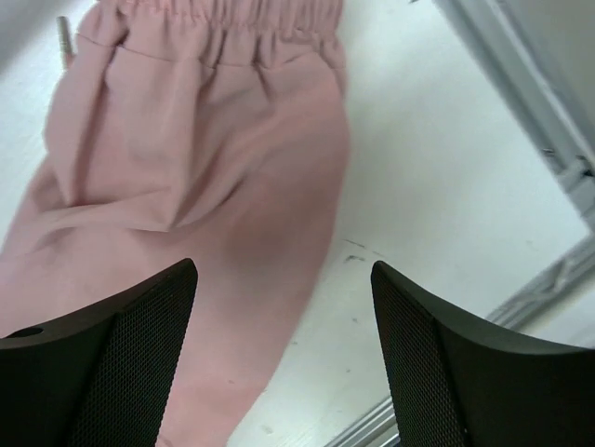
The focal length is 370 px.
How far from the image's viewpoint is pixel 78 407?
72 mm

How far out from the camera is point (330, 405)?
318 millimetres

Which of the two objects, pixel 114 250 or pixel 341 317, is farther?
pixel 341 317

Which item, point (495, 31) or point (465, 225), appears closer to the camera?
point (495, 31)

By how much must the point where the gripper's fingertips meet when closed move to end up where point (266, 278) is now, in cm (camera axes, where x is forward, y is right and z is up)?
(11.0, -1.6, -1.9)

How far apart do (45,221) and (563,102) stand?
1.159 ft

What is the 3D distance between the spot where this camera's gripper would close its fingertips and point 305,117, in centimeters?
11.2

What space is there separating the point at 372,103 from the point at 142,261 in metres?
0.180

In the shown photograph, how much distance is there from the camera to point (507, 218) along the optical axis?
272 mm

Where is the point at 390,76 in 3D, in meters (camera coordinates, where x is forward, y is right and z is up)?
(0.226, 0.058, 0.095)

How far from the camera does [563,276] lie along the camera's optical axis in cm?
30.3

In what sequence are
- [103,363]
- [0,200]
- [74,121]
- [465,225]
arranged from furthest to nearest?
[465,225], [0,200], [74,121], [103,363]

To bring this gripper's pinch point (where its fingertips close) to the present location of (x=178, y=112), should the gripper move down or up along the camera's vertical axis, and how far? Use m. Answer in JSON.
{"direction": "up", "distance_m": 0.082}

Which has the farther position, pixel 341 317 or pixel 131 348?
pixel 341 317

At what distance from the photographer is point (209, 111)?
8.42 inches

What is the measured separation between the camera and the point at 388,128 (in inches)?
9.34

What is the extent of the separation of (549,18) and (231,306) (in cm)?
28.2

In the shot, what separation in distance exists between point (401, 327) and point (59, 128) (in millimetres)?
209

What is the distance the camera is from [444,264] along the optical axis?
0.280 metres

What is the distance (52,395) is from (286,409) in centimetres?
28.2

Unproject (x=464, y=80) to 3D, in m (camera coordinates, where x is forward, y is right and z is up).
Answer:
(0.232, 0.107, 0.095)

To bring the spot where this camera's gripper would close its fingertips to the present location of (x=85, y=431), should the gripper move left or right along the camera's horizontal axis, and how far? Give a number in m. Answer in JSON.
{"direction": "left", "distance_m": 0.038}

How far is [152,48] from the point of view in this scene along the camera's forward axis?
7.77 inches

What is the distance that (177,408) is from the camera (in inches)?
11.49

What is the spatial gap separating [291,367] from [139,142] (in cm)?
20.5

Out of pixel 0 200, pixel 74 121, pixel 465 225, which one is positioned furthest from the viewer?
pixel 465 225

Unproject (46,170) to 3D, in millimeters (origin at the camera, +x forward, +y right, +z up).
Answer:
(217, -152, 35)
